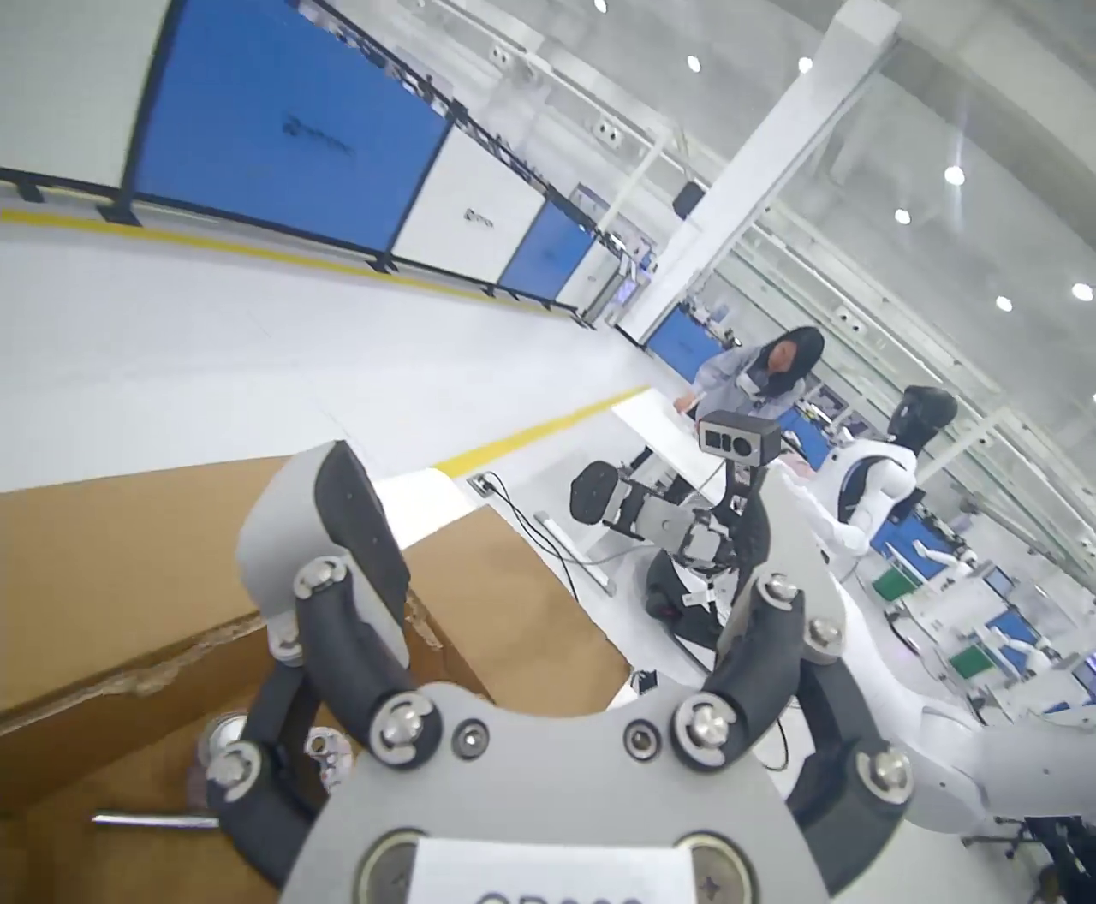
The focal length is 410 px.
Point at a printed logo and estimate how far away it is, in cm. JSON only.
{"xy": [291, 127], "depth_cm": 180.5}
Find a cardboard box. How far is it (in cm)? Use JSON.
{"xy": [131, 629], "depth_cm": 22.0}
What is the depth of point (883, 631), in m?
4.612
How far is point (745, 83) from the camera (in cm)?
616.7
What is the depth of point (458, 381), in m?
2.380
